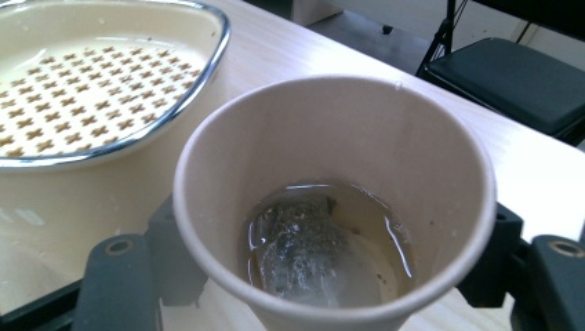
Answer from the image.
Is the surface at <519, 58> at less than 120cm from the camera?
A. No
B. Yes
B
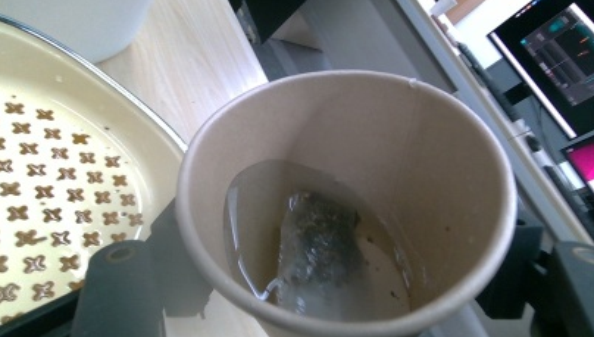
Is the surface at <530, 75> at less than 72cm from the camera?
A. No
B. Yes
A
